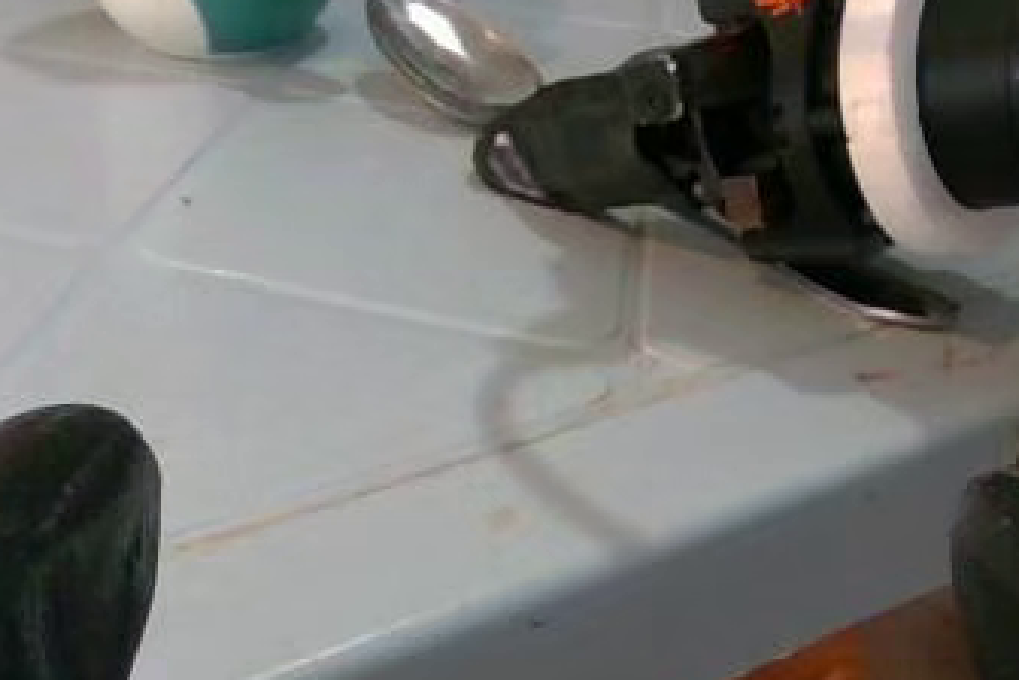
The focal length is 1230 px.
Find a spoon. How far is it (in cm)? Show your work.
Pixel: (468, 68)
Opposite edges: (412, 84), (478, 18)
Span in the image = sqrt((478 - 412)^2 + (84 - 18)^2) = 93 px
Real span ≈ 2.6 cm
Distance = focal length * real span / span in the image = 1230 * 2.6 / 93 = 34.4 cm
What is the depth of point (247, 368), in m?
0.226
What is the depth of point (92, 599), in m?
0.085
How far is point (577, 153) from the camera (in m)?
0.269
